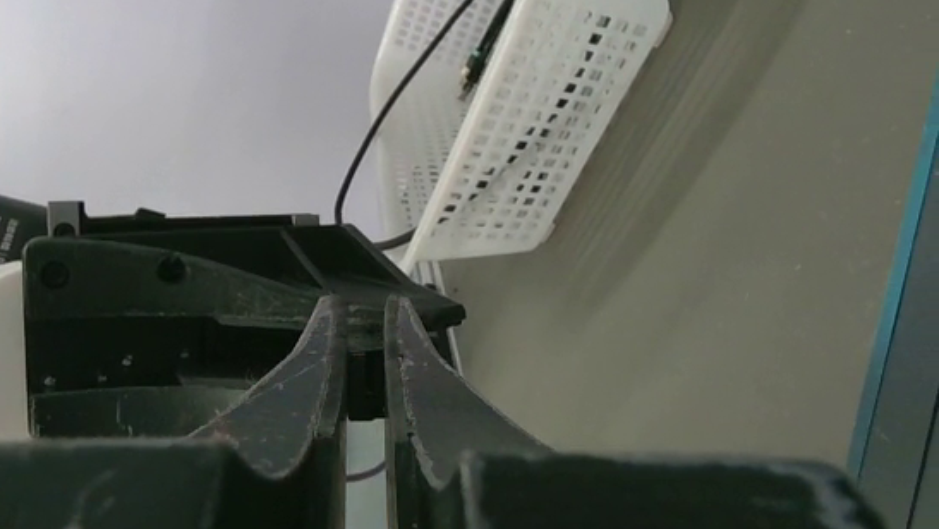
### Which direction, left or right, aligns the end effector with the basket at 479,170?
Right

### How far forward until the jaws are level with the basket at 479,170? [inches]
8.0 inches

